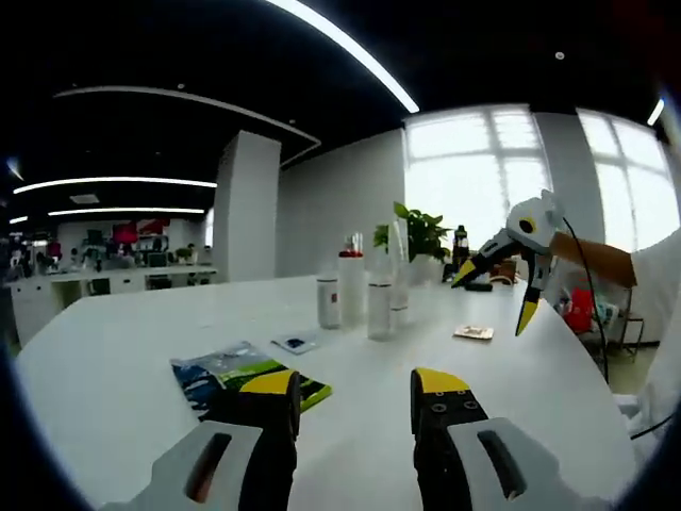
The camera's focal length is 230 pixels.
From this vantage point, how far off is the small dark card at (295, 343)? Use m. Roughly is fine. Format: JSON

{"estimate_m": 0.29}

Depth reading at the spot at pixel (388, 198)? Use m. Roughly is fine. Format: JSON

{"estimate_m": 2.51}

Find the depth of the spot at pixel (305, 178). Use m. Roughly is fine. Format: JSON

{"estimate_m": 3.28}

Assess if the spot at pixel (480, 284) is at a larger distance from the camera than the spot at pixel (158, 262). Format: JSON

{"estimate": false}

